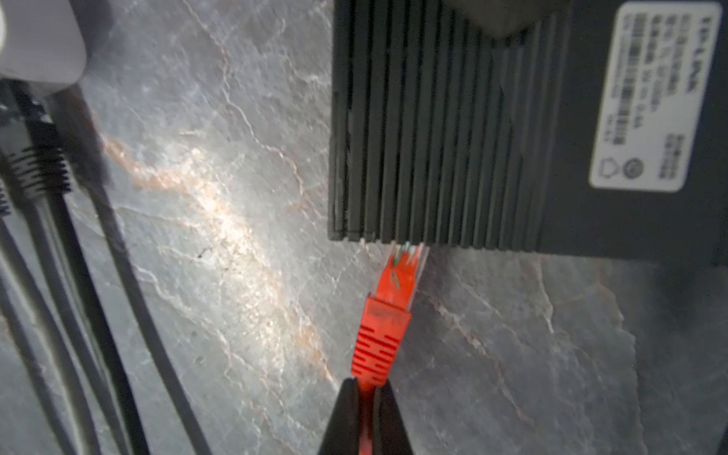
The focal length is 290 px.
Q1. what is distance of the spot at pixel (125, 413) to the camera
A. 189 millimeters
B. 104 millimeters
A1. B. 104 millimeters

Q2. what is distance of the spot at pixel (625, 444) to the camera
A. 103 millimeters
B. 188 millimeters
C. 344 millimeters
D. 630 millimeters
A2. A. 103 millimeters

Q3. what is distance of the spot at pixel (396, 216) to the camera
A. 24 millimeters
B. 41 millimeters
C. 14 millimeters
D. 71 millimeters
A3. D. 71 millimeters

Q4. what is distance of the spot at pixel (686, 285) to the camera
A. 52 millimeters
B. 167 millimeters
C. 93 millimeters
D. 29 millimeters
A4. C. 93 millimeters

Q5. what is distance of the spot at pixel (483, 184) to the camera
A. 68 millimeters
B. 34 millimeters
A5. A. 68 millimeters

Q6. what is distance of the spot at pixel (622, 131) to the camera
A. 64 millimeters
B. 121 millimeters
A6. A. 64 millimeters

